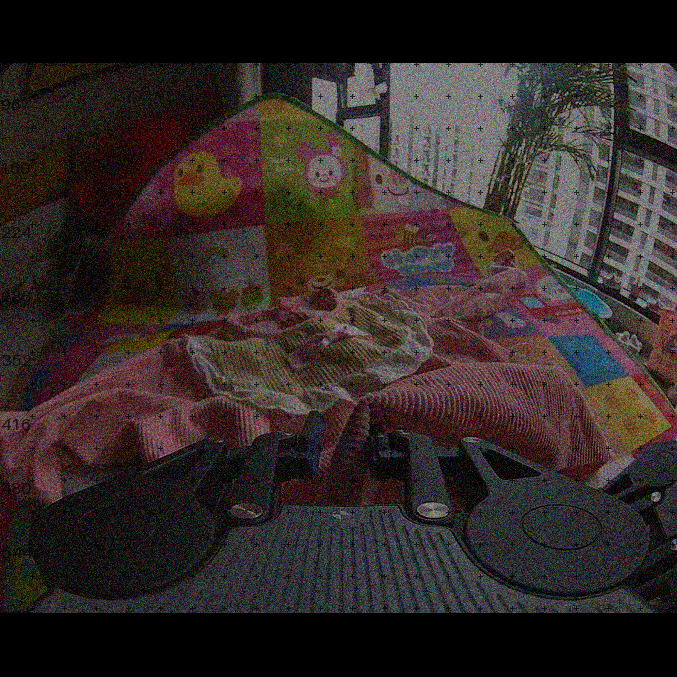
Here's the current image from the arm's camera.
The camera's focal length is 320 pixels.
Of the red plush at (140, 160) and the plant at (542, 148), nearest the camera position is the red plush.
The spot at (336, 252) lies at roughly 593 mm from the camera.
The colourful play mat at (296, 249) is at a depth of 578 mm.
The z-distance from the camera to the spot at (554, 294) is 453 mm.
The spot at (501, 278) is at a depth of 378 mm.
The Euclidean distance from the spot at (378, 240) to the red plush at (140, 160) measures 744 mm.
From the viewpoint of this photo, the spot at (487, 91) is 1491 mm away.
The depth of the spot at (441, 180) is 2368 mm.
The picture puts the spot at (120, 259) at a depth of 545 mm.
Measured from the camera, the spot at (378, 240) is 601 mm away.
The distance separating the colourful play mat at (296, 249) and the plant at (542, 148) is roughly 1697 mm.
